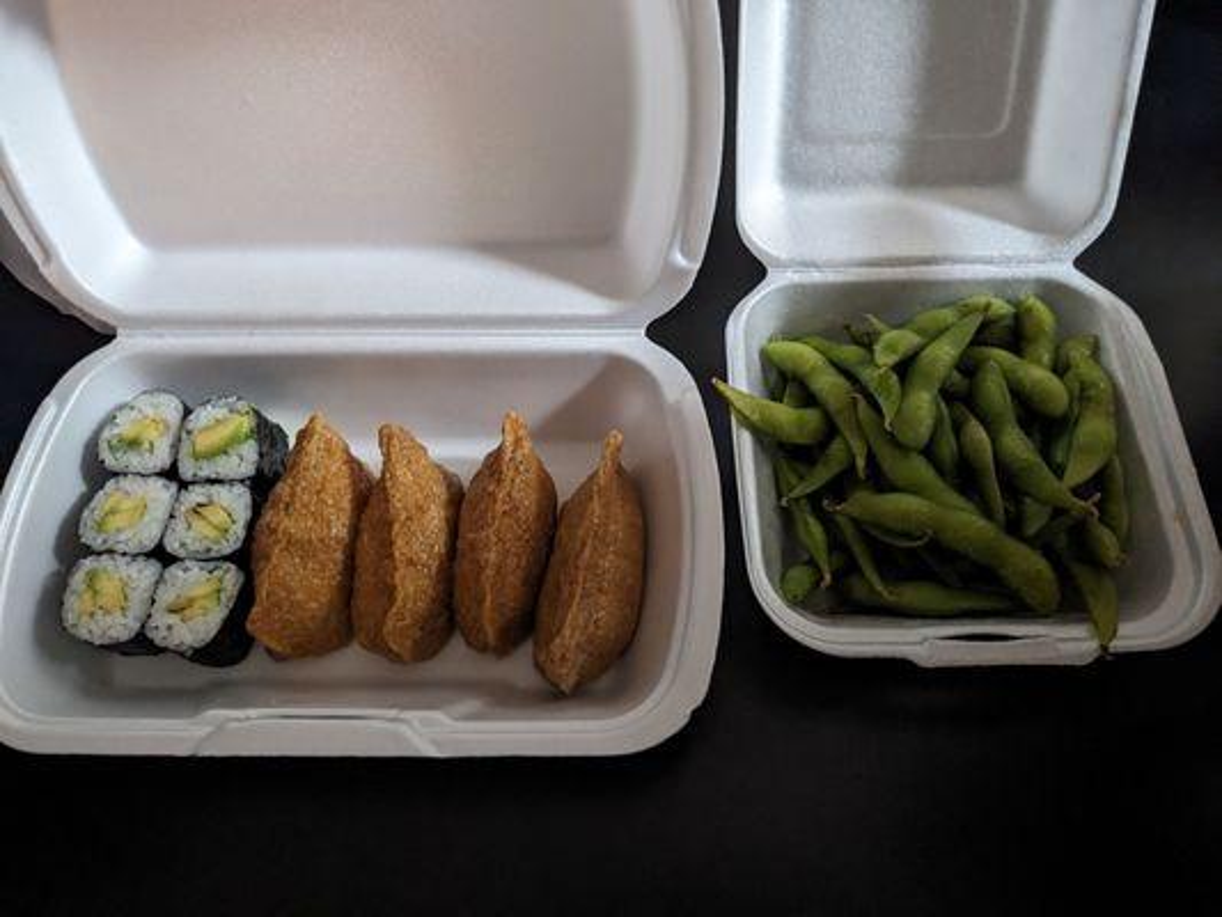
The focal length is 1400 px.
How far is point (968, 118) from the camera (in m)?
0.468
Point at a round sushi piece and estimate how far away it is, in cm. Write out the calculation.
Position in the image: (230, 443)
Edges: (179, 441), (287, 448)
Size in the image = sqrt((287 - 179)**2 + (448 - 441)**2) = 108 px
Real size ~ 3.5 cm
Depth = focal length * real size / size in the image = 1400 * 3.5 / 108 = 45.4 cm
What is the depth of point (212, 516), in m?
0.444
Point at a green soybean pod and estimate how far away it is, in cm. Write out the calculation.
Position in the image: (964, 542)
Edges: (854, 494), (1060, 588)
Size in the image = sqrt((1060 - 854)**2 + (588 - 494)**2) = 226 px
Real size ~ 6.7 cm
Depth = focal length * real size / size in the image = 1400 * 6.7 / 226 = 41.5 cm
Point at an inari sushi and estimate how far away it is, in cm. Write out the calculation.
Position in the image: (308, 546)
Edges: (290, 656), (326, 422)
Size in the image = sqrt((326 - 290)**2 + (656 - 422)**2) = 237 px
Real size ~ 7.4 cm
Depth = focal length * real size / size in the image = 1400 * 7.4 / 237 = 43.7 cm
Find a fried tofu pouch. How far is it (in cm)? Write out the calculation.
Position in the image: (592, 576)
Edges: (569, 693), (620, 434)
Size in the image = sqrt((620 - 569)**2 + (693 - 434)**2) = 264 px
Real size ~ 8.0 cm
Depth = focal length * real size / size in the image = 1400 * 8.0 / 264 = 42.4 cm
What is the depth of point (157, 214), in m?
0.476
